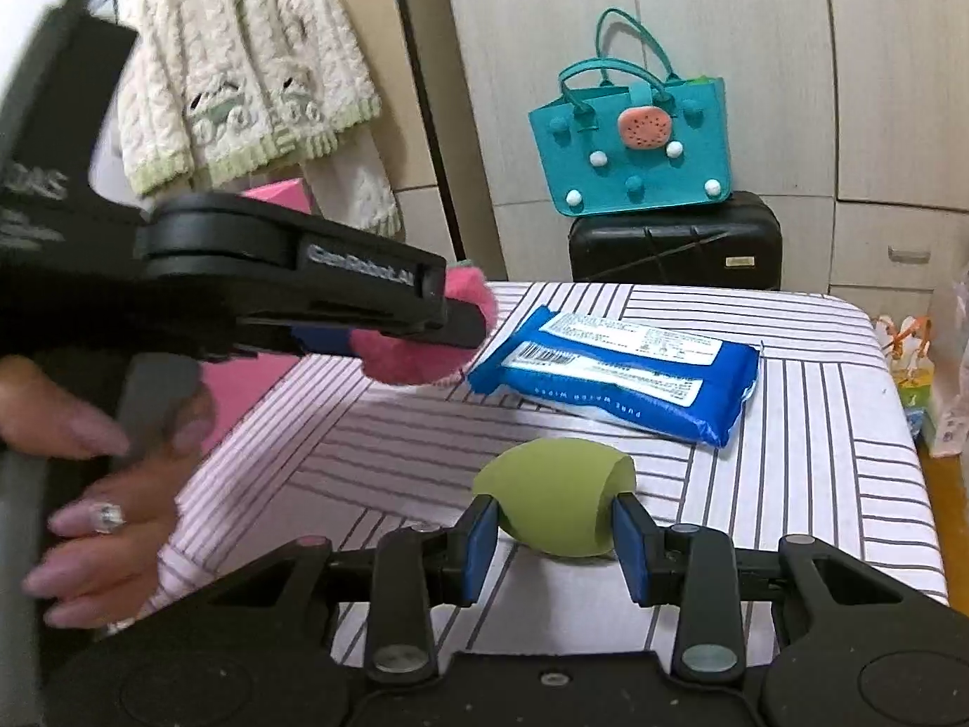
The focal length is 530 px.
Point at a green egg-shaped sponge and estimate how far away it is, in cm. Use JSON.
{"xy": [552, 487], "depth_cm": 14.4}
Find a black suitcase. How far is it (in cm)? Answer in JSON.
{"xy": [728, 243], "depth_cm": 76.1}
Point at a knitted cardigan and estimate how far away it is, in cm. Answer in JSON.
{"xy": [247, 68], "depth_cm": 74.1}
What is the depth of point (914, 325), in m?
0.90
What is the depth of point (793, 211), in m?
0.90
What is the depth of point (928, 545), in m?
0.15
